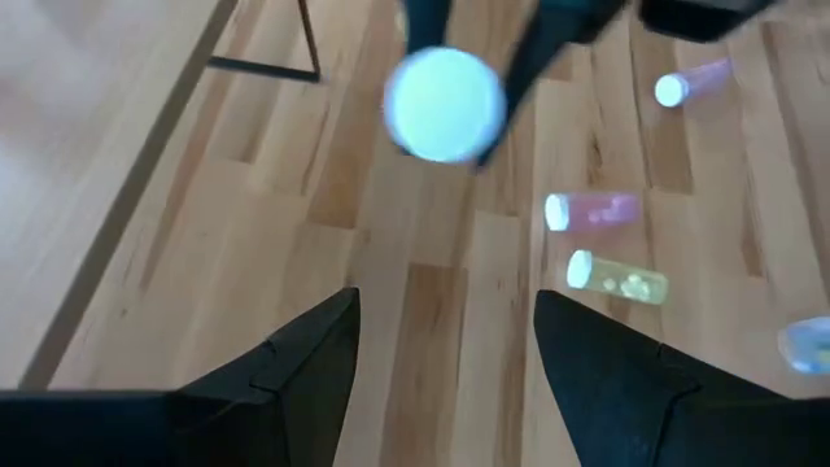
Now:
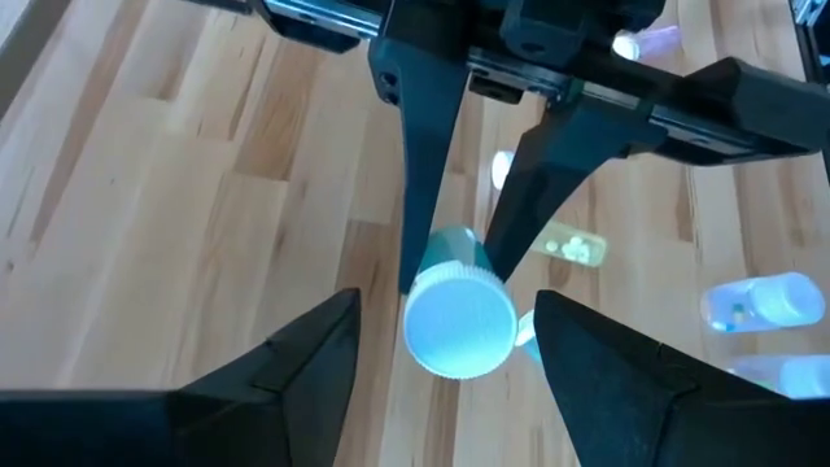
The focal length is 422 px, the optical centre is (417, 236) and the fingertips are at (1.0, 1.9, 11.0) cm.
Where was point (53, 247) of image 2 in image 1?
[157, 294]
